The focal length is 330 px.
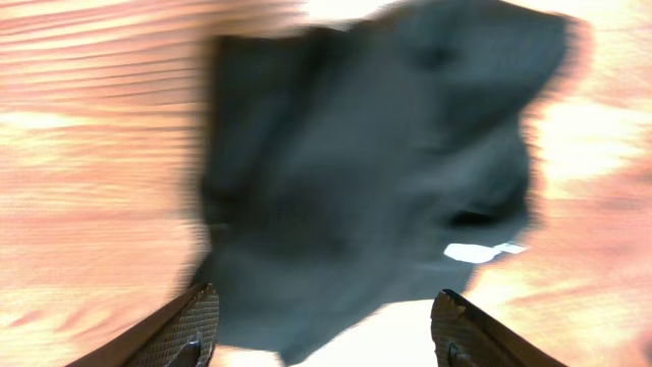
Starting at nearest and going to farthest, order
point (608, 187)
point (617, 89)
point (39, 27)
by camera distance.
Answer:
point (39, 27)
point (617, 89)
point (608, 187)

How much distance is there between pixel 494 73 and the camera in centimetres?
18.0

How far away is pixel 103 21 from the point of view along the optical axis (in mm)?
172

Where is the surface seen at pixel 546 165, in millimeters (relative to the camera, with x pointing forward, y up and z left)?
(239, 14, -160)

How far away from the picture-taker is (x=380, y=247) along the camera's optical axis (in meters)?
0.213

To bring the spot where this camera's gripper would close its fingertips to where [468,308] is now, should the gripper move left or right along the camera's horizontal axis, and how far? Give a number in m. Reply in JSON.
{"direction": "right", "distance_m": 0.034}

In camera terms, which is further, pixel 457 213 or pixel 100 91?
pixel 457 213

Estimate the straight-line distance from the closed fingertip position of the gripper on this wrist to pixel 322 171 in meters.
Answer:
0.102

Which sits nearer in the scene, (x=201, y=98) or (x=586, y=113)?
(x=201, y=98)

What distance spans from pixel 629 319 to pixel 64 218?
0.513m

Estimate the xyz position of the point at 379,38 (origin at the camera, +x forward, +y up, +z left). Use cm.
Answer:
(17.0, 7.5, -2.7)

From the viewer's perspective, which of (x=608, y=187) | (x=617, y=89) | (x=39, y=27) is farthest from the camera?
(x=608, y=187)

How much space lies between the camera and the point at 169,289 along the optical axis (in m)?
0.262

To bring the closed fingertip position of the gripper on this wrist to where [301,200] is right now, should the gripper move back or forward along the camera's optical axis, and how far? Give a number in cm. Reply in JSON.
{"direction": "forward", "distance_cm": 9.7}

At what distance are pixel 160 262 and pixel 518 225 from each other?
264 millimetres

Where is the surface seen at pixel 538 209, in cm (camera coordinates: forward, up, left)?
(25.7, -2.0, -16.5)

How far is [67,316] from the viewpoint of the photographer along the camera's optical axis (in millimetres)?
266

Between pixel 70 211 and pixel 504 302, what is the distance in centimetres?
36.0

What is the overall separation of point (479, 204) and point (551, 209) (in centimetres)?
7.8

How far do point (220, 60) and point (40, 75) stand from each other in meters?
0.099

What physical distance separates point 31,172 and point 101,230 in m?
0.055

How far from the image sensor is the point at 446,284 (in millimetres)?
275

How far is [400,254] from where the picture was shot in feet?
0.734

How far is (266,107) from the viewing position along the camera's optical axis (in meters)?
0.181

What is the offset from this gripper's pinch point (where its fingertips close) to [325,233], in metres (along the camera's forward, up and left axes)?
(0.104, 0.004, 0.000)

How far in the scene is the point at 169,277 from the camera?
25.6cm

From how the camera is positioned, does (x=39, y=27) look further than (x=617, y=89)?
No
